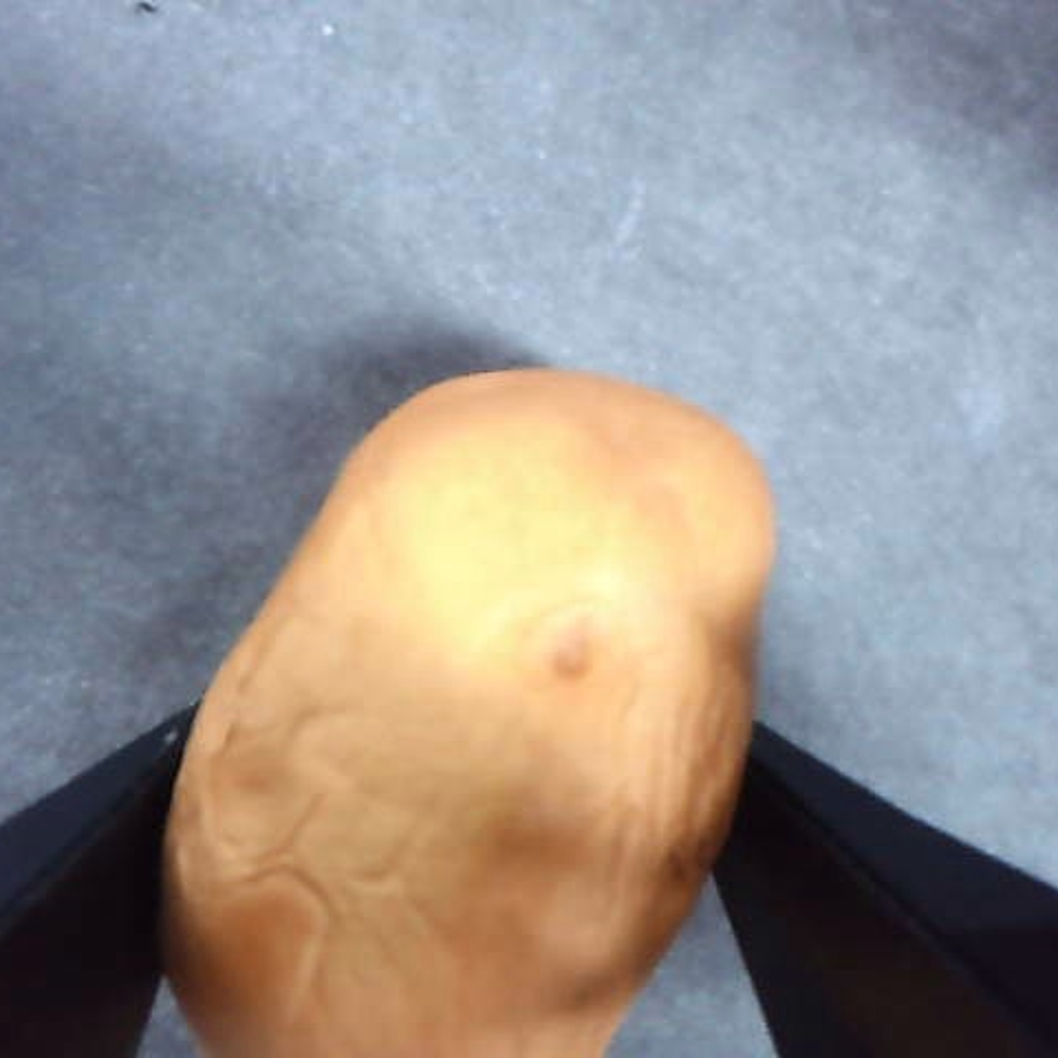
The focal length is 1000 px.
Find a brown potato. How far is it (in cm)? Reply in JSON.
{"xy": [477, 728], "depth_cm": 8.9}
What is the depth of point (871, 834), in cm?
9.3
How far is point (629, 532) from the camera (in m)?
0.10
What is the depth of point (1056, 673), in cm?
14.5
